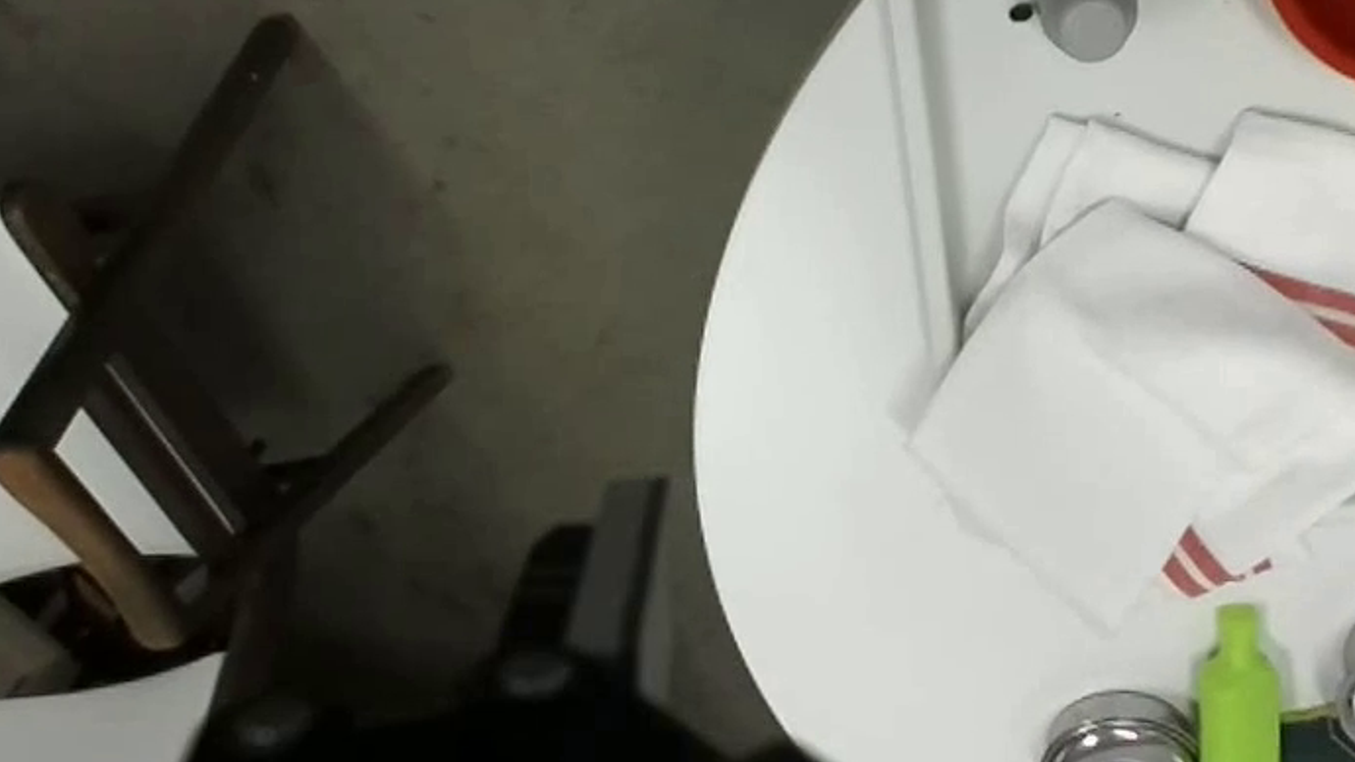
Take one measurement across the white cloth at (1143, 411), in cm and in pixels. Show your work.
True size ≈ 25.6 cm
Edge pixels: (1045, 578), (1312, 125)
Size in pixels = √((1312 − 1045)² + (578 − 125)²) = 526 px
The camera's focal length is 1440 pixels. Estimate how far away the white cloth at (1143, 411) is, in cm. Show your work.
Depth = focal length × true size / size in pixels = 1440 × 25.6 / 526 = 70.1 cm
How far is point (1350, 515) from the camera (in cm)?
76.9
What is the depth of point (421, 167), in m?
1.585
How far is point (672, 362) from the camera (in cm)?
172.3
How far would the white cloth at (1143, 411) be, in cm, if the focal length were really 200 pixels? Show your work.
Depth = focal length × true size / size in pixels = 200 × 25.6 / 526 = 9.7 cm
